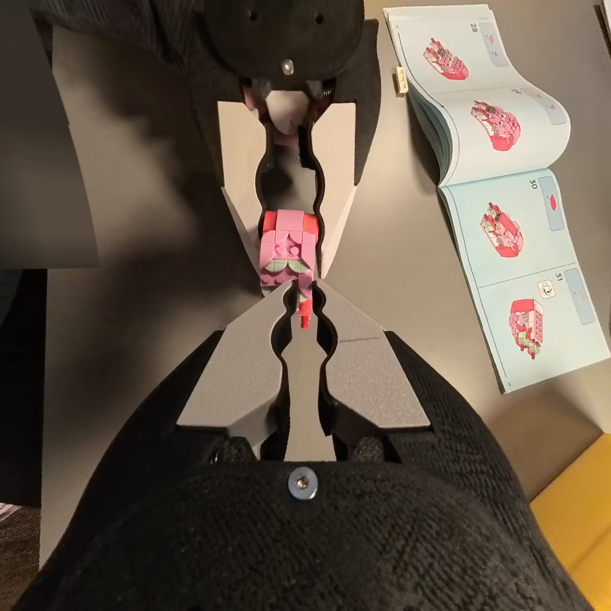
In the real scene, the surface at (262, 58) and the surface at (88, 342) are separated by 21 cm, point to point.
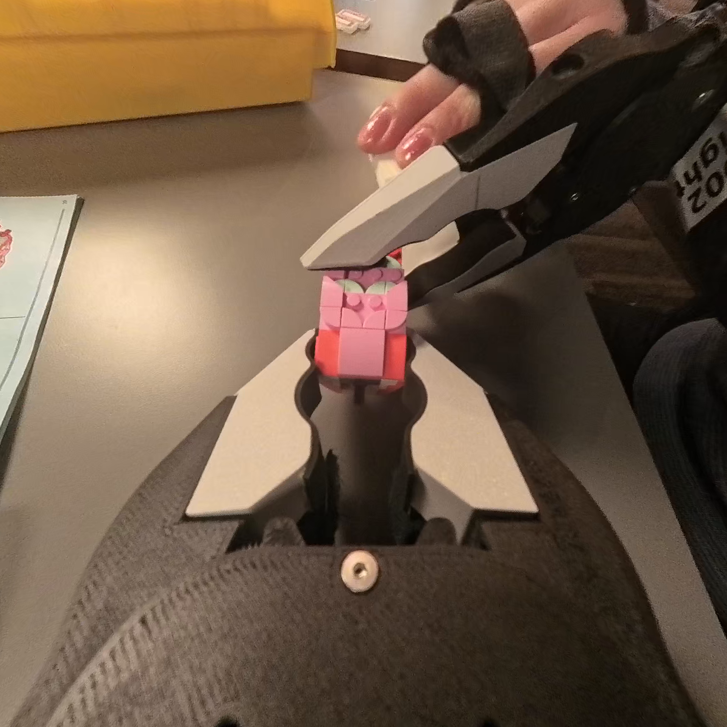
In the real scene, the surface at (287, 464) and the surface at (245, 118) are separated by 32 cm, point to point.
